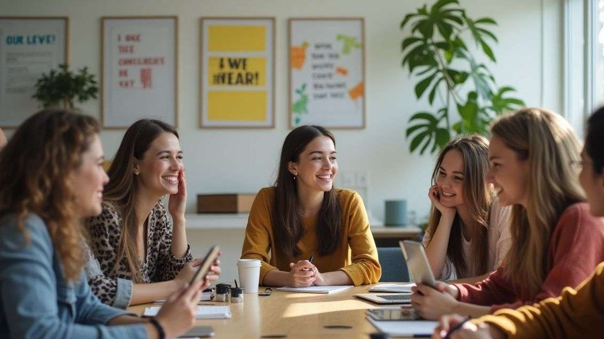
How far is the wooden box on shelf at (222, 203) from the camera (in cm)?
471.1
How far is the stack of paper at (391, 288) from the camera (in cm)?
255.7
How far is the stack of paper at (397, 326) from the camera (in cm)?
170.6
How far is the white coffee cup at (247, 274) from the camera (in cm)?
245.5
